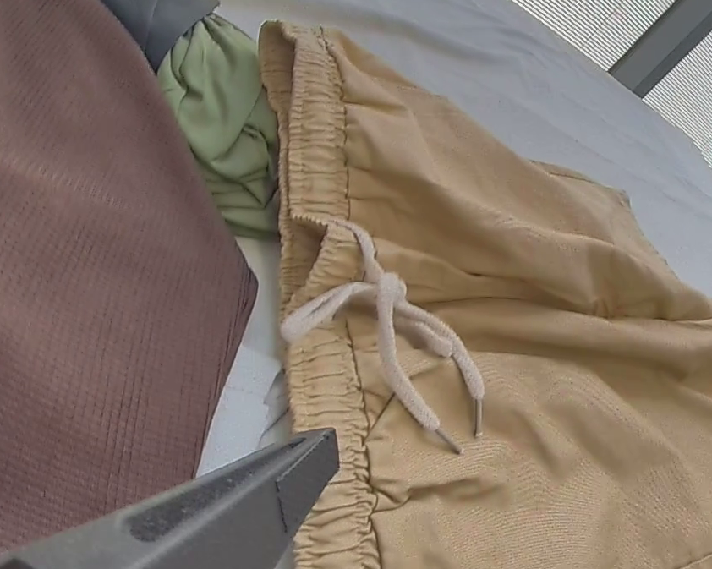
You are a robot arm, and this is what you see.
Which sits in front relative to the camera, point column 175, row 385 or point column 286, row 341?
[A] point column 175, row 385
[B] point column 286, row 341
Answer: [A] point column 175, row 385
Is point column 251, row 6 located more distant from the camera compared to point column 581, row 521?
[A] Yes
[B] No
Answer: [A] Yes
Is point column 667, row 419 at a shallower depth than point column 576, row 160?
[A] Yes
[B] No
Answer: [A] Yes
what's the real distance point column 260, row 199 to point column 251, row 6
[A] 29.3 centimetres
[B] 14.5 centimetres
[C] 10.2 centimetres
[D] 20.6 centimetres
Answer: [D] 20.6 centimetres
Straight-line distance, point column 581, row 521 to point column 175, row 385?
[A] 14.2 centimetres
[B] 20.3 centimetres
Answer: [B] 20.3 centimetres
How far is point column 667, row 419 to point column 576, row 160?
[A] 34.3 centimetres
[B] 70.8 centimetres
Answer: [A] 34.3 centimetres
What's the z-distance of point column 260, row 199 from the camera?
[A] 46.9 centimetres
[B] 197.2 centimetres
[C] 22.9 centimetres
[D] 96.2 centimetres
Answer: [C] 22.9 centimetres
